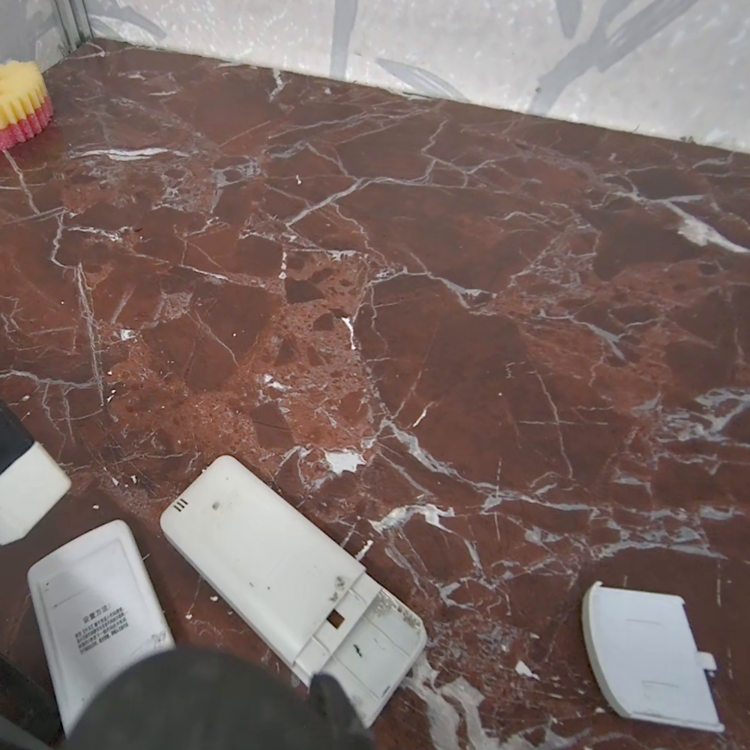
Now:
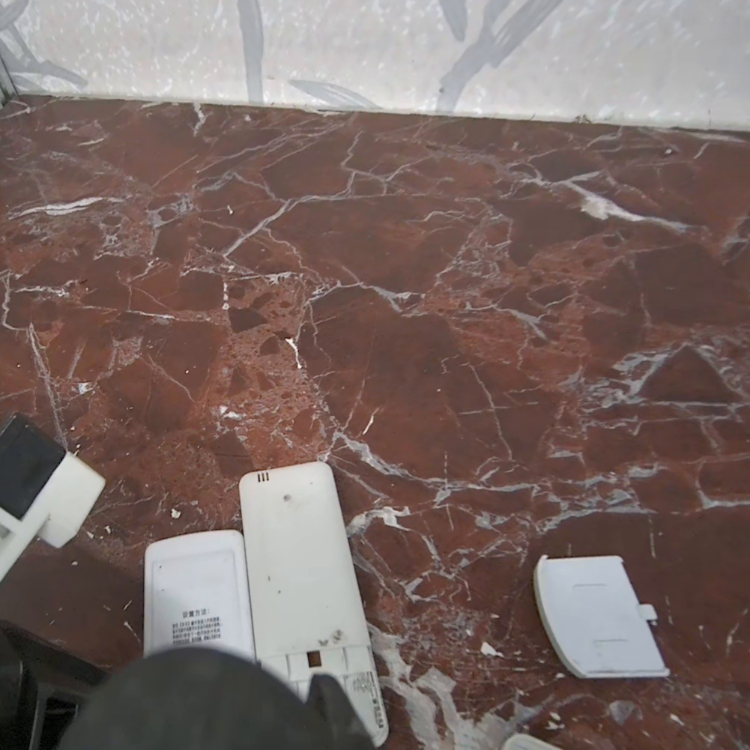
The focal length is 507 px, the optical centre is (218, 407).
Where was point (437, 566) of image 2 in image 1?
[477, 573]
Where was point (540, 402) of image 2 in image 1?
[610, 424]
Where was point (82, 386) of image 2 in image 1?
[125, 333]
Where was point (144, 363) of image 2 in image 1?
[190, 320]
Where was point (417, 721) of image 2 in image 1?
[437, 729]
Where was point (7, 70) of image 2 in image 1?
[87, 11]
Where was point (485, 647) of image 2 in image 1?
[520, 666]
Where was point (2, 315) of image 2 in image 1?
[52, 251]
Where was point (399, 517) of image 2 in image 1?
[442, 517]
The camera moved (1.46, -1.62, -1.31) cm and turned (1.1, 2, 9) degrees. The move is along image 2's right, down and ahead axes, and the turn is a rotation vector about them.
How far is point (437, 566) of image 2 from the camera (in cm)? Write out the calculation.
Same point in image 1: (477, 573)
Lens distortion: small, but non-square pixels can throw off triangulation
Depth by eye ~ 25.8 cm
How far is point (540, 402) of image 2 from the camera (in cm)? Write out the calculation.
Same point in image 1: (610, 424)
Lens distortion: small
Without the rotation = (610, 424) rotated by (-1.1, -2, -9) degrees = (581, 375)
Disparity in x = 581 - 540 = 41 px
Pixels from centre = 581 - 218 = 363 px
Depth = (focal length * move right - pixels from centre * move ahead) / disparity = (507 * 1.46 - 363 * (-1.31)) / 41 = (740.22 - (-475.53)) / 41 = 1215.75 / 41 = 29.7 cm
